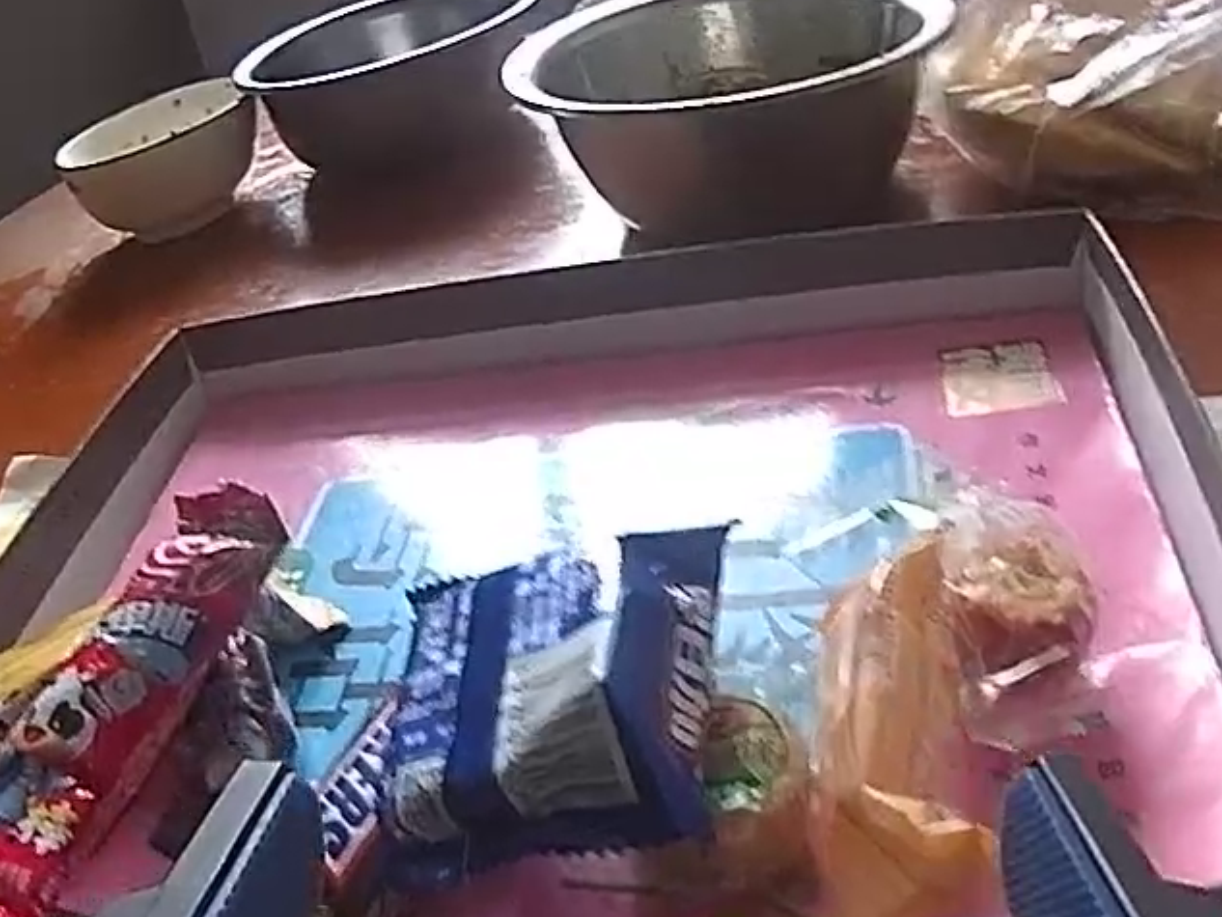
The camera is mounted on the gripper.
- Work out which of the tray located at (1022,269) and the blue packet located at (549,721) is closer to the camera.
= blue packet
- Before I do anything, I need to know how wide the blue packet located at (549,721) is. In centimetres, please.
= 5.8
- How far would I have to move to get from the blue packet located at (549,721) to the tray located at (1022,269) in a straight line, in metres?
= 0.223
